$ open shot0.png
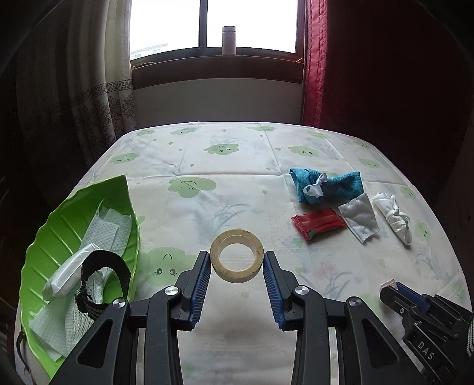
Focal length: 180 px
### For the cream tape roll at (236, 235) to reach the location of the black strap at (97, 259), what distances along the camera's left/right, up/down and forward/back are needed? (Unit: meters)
left: 0.124 m, down: 0.027 m, back: 0.003 m

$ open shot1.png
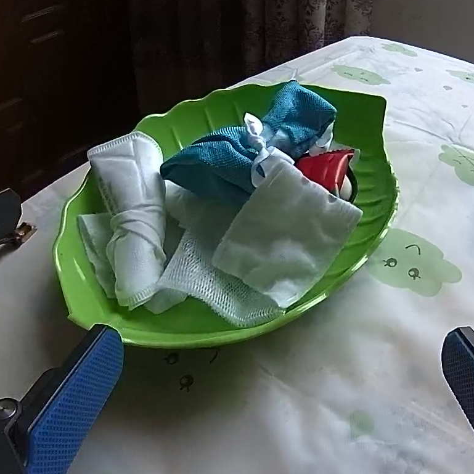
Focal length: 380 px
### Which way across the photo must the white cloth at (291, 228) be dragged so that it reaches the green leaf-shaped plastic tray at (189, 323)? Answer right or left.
left

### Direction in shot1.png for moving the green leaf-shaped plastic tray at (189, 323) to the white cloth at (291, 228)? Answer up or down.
up

